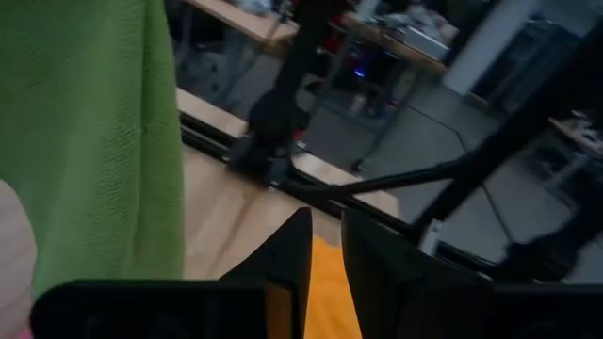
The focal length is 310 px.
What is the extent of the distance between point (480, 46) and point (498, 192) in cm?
255.7

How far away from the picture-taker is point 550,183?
4.316 m

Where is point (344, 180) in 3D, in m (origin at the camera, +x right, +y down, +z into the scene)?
(0.101, 0.020, 0.762)

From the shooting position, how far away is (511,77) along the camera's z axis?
4.698 meters

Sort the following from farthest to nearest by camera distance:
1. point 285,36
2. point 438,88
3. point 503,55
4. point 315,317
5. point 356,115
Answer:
1. point 438,88
2. point 503,55
3. point 356,115
4. point 285,36
5. point 315,317

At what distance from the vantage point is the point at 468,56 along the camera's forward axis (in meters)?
4.704

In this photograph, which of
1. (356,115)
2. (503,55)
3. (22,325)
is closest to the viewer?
(22,325)

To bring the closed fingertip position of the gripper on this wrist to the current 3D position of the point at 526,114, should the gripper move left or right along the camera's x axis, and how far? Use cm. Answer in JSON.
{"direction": "right", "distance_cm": 33.4}

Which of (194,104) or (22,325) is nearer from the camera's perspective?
(22,325)

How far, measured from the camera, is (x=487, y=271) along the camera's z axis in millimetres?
683

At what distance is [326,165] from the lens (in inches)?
30.70

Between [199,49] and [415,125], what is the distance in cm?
262.3

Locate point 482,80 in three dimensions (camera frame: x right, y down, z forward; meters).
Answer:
(2.856, -1.466, 4.819)

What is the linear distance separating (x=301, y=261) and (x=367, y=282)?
0.022 metres

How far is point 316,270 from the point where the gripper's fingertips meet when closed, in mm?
416

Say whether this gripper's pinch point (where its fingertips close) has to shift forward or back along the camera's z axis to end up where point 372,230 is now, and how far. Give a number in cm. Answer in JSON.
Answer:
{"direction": "back", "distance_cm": 2.4}

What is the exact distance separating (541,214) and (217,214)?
3.961 metres

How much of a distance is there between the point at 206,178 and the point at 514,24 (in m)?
5.417

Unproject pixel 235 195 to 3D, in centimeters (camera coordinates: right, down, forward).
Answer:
(-12.8, 4.3, 57.0)

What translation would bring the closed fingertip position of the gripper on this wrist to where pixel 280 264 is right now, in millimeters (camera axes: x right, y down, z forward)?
(-15, 1, -44)

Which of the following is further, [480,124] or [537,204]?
[480,124]

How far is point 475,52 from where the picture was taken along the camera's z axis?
4.653m

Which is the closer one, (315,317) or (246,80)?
(315,317)

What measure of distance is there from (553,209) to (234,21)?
160.43 inches

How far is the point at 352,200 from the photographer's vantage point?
0.669 m

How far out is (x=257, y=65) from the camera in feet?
10.645

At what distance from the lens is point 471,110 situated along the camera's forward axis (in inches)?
196.71
